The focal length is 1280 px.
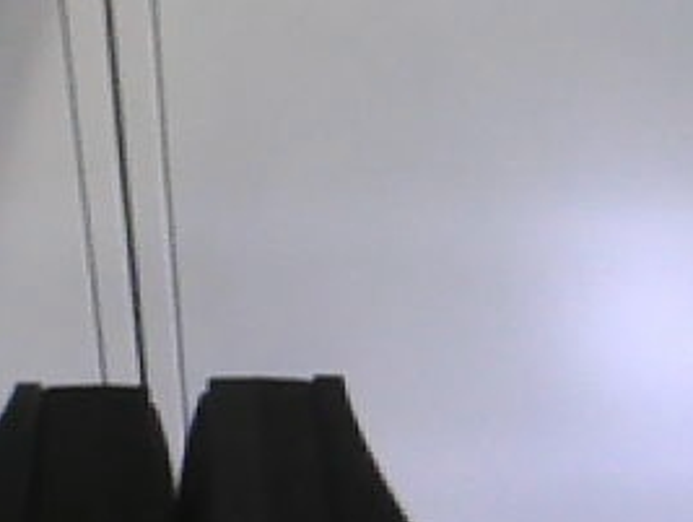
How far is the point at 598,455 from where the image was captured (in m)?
0.759

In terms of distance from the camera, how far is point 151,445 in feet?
0.342

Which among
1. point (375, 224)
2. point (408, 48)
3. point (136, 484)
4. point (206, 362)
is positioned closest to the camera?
point (136, 484)

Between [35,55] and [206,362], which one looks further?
[206,362]

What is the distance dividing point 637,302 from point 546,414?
0.090 meters

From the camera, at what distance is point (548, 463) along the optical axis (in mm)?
766

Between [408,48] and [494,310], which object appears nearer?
[408,48]

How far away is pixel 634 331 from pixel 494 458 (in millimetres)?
118

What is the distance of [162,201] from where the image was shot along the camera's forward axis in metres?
0.670

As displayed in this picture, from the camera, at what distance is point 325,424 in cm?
10.9

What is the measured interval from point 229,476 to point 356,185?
55.9 centimetres

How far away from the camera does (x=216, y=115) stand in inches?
25.00

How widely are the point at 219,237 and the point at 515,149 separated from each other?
0.528 ft

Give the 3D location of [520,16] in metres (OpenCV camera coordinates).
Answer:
(0.079, -0.112, 0.593)

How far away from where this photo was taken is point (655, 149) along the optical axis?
0.634m

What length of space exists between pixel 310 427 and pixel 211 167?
553 millimetres

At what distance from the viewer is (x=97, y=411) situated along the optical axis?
10.9 cm

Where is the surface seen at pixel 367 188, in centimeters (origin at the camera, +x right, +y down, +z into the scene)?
(1.0, -3.7, 65.7)

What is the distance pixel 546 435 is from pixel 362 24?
10.89 inches

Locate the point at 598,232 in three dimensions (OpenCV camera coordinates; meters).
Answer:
(0.125, -0.015, 0.667)

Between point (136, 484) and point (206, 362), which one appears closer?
point (136, 484)

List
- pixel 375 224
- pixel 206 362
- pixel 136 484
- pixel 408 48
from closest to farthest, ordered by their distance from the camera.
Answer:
pixel 136 484 → pixel 408 48 → pixel 375 224 → pixel 206 362

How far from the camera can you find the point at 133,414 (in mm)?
109
